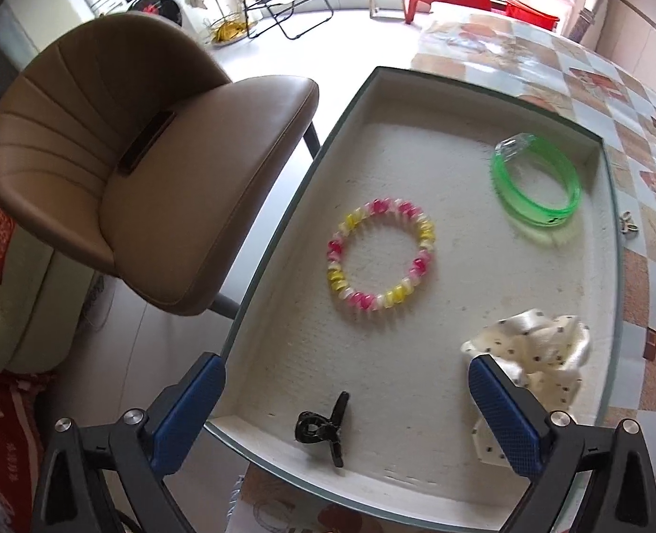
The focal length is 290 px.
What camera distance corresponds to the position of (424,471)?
0.127 m

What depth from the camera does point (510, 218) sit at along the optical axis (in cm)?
16.7

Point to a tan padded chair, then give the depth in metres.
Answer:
[144,161], 0.472 metres

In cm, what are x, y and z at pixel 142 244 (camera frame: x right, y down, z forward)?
(-29.6, -3.6, 39.4)

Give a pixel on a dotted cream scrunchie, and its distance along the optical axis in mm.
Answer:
(538, 350), 95 mm

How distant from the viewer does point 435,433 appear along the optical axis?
0.438ft

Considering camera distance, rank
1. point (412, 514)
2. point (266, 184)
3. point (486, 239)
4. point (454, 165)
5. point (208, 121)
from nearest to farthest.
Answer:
point (412, 514) → point (486, 239) → point (454, 165) → point (266, 184) → point (208, 121)

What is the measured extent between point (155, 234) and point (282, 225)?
0.337 meters

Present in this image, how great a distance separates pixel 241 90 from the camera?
0.484m

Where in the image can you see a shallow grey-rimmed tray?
[610,213]

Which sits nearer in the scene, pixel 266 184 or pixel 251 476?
pixel 251 476

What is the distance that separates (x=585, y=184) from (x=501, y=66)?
6.96 inches

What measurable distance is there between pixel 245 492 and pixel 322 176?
210mm

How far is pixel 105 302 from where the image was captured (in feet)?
3.066

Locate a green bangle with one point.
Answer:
[536,185]

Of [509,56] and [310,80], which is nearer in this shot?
[509,56]

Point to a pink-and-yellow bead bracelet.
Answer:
[380, 262]

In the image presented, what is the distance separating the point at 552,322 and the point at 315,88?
527 millimetres

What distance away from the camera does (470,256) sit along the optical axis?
0.164m

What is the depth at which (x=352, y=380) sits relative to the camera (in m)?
0.153

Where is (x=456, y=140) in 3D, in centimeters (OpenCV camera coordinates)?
(9.9, -9.9, 19.6)

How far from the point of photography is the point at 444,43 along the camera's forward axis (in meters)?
0.259
